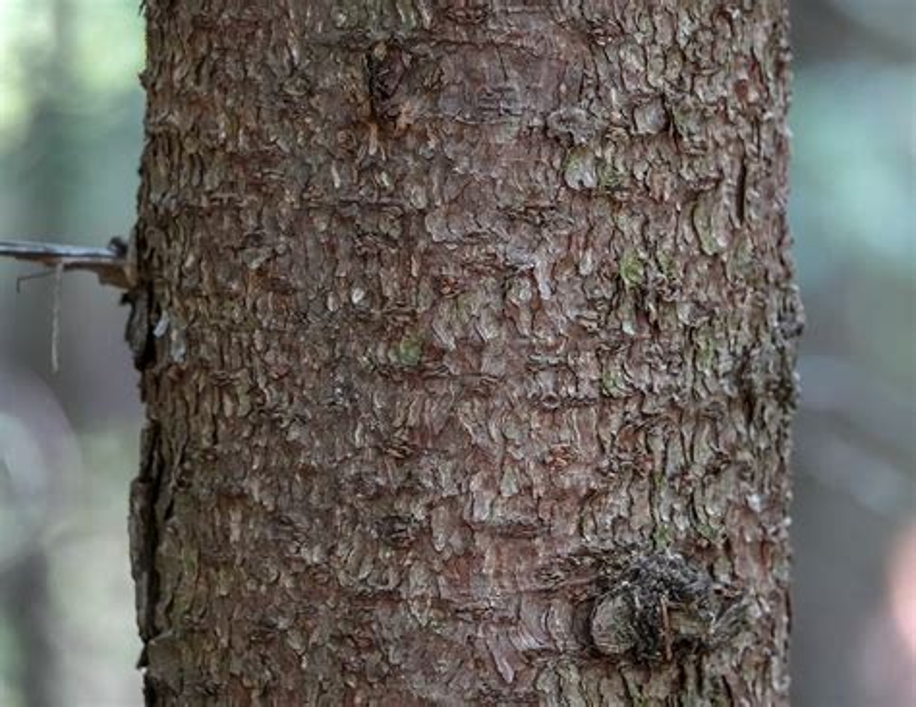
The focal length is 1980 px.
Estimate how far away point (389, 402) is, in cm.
81.7
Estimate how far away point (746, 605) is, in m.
0.876
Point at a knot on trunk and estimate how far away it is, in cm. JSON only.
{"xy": [663, 611], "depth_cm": 82.8}
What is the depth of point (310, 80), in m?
0.823
